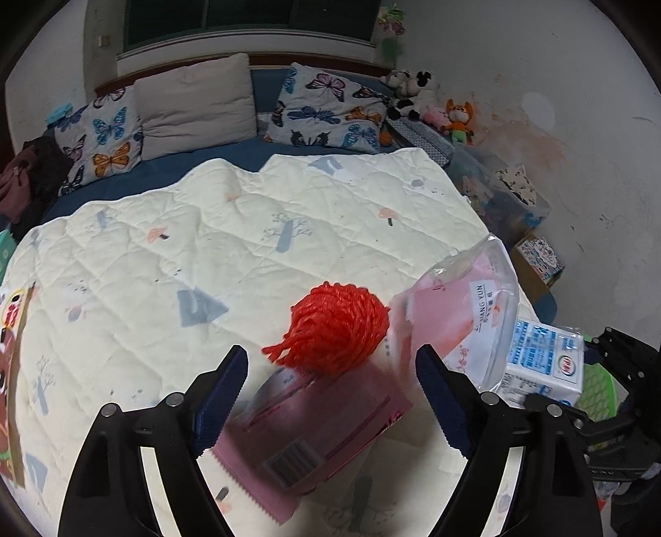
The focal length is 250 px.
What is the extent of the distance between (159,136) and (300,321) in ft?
4.257

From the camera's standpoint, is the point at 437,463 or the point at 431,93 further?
the point at 431,93

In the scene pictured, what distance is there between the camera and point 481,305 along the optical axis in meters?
0.141

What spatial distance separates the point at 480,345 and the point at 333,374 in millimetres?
98

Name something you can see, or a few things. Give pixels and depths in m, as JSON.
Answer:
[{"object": "pink wrapper", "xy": [315, 429], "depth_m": 0.133}]

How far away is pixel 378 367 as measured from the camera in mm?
176

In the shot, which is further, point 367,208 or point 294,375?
point 367,208

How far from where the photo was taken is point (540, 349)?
13.3 cm

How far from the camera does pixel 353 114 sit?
1.104 meters

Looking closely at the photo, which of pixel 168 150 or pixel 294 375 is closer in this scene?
pixel 294 375

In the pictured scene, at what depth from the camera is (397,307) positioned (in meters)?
0.214

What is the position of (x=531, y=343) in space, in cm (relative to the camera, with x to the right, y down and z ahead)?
(15.0, 4.7, 14.0)

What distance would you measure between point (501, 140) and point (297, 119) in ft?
3.248

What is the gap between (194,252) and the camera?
0.223 metres

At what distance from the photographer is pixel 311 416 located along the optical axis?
137mm

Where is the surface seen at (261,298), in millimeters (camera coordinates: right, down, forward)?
(-58, 15, 209)

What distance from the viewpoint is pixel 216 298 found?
200mm

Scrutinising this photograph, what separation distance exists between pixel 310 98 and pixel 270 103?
0.699ft
